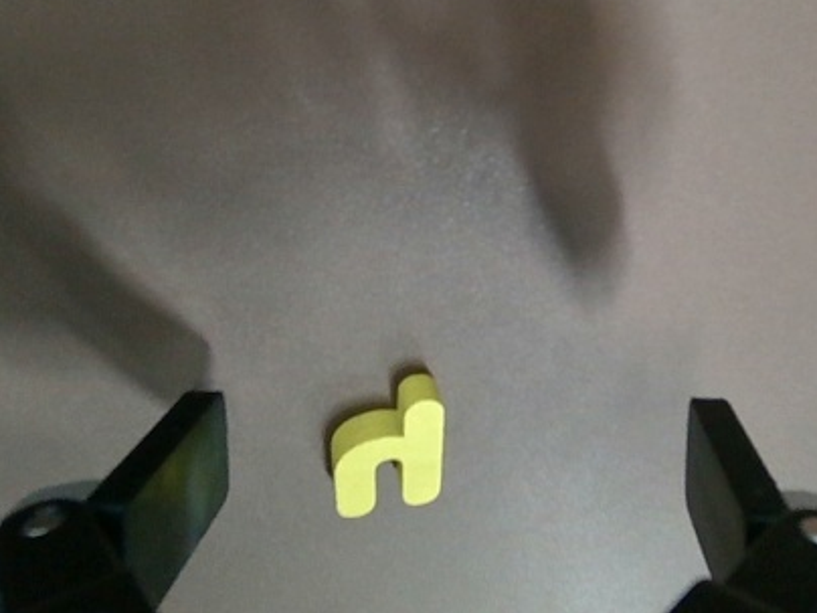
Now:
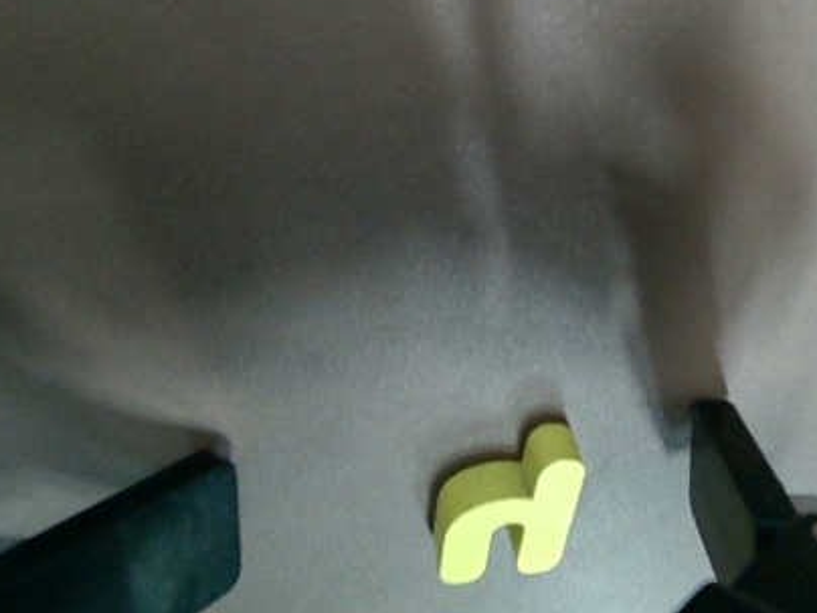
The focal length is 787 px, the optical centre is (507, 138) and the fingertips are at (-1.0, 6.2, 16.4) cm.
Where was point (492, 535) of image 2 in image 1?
[376, 470]
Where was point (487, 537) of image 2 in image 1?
[372, 471]
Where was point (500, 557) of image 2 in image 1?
[387, 490]
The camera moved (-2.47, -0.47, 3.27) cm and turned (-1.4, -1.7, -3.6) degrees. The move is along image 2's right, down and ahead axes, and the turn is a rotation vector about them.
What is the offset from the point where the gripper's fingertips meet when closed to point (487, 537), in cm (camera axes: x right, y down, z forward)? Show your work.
Same point in image 1: (372, 471)
Lens distortion: small
Without the rotation = (372, 471) rotated by (1.4, 1.7, 3.6) degrees = (377, 439)
Parallax in x = 377 - 487 = -110 px
Pixels from centre = 377 - 507 = -130 px
Depth = (focal length * move right - pixels from centre * move ahead) / parallax = (787 * (-2.47) - (-130) * 3.27) / (-110) = (-1943.89 - (-425.1)) / (-110) = -1518.79 / (-110) = 13.8 cm
Right of the camera = (x - centre x) * depth / focal length = (487 - 507) * 13.8 / 787 = -0.4 cm
Down from the camera = (y - centre y) * depth / focal length = (537 - 138) * 13.8 / 787 = 7.0 cm
From the fingertips = (right, down, depth) - fingertips = (-0.4, 7.0, 13.8) - (-1.0, 6.2, 16.4) = (0.6, 0.8, -2.6) cm
Between the fingers? maybe
